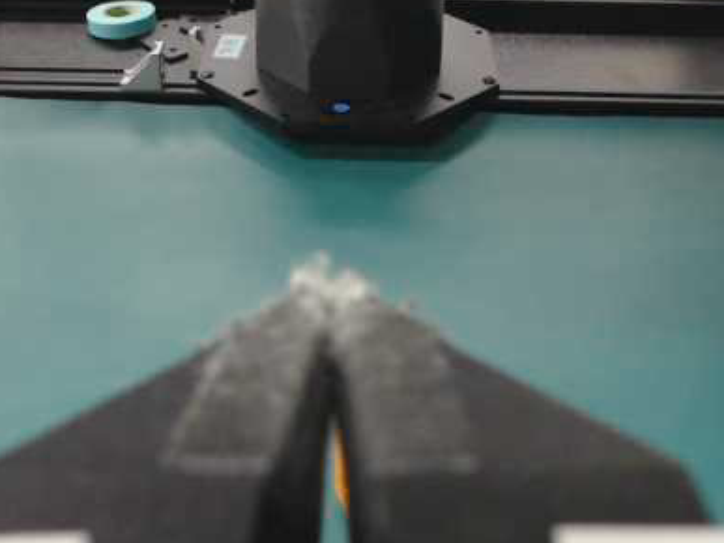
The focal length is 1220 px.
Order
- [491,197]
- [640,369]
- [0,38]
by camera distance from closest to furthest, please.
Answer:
1. [640,369]
2. [491,197]
3. [0,38]

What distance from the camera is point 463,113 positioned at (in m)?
0.766

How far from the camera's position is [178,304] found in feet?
1.937

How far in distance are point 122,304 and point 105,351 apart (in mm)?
38

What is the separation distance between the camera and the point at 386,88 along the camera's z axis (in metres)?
0.729

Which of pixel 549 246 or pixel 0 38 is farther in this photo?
pixel 0 38

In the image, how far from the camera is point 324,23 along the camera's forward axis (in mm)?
702

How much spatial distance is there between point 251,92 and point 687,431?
36.0 cm

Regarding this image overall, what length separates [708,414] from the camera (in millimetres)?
533

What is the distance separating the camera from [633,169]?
73.2 cm

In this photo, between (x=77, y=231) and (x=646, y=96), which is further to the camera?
(x=646, y=96)

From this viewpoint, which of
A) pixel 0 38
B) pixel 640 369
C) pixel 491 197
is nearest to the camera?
pixel 640 369

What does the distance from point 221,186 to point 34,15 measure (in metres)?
0.298

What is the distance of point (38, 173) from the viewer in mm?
701

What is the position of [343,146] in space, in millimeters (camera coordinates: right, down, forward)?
(-11, -76, 744)

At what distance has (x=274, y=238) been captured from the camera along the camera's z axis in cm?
64.6

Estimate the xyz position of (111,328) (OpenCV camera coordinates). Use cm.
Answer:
(-11.8, 2.7, 57.2)

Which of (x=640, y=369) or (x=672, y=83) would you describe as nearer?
(x=640, y=369)

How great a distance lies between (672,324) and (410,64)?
9.37 inches

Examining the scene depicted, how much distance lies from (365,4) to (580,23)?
0.282 metres

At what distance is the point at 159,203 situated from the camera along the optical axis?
0.676 m

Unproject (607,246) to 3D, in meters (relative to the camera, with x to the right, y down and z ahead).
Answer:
(0.131, -0.014, 0.654)

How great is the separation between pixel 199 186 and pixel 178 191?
0.045 ft
